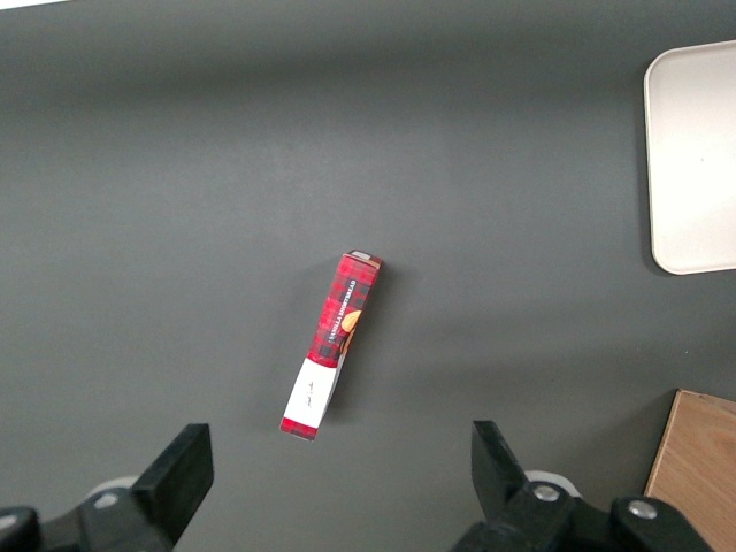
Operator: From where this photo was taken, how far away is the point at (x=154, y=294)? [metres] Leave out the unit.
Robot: 0.570
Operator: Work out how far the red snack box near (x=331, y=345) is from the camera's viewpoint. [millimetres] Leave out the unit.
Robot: 484
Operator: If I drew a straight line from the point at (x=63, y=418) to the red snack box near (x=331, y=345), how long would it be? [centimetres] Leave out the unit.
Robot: 40.1
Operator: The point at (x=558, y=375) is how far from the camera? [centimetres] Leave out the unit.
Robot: 56.4
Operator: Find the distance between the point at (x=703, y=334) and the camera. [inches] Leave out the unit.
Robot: 21.8
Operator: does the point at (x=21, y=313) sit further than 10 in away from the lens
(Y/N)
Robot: Y
